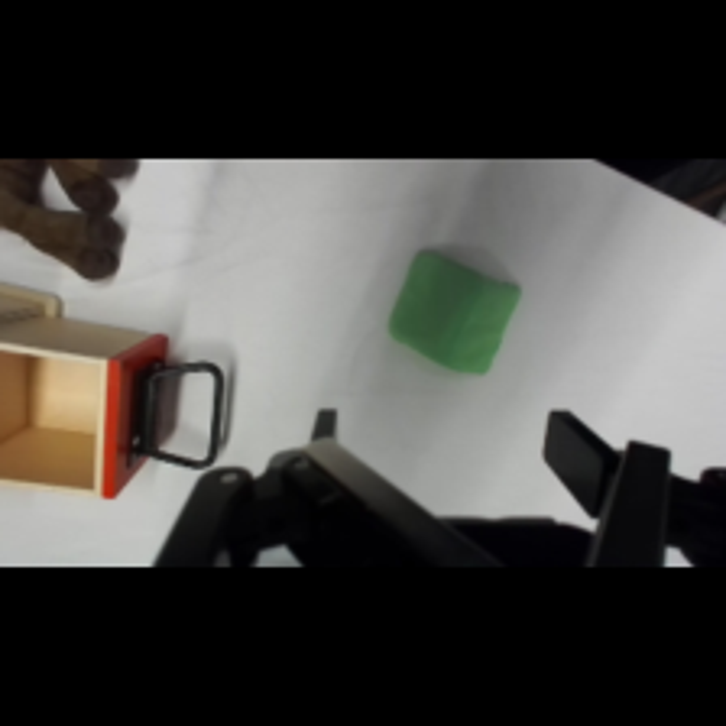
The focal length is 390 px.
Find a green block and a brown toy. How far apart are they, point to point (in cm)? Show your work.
Green block: pixel (448, 312), depth ≈ 31.2 cm
Brown toy: pixel (85, 241), depth ≈ 31.3 cm
Gap in the image plane ≈ 29.5 cm
Depth gap = 31.3 − 31.2 = 0.1 cm
Distance = √(gap in the image plane² + depth gap²) = √(29.5² + 0.1²) = 29.5 cm
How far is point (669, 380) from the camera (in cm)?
36.5
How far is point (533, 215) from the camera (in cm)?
33.1
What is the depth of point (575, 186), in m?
0.33
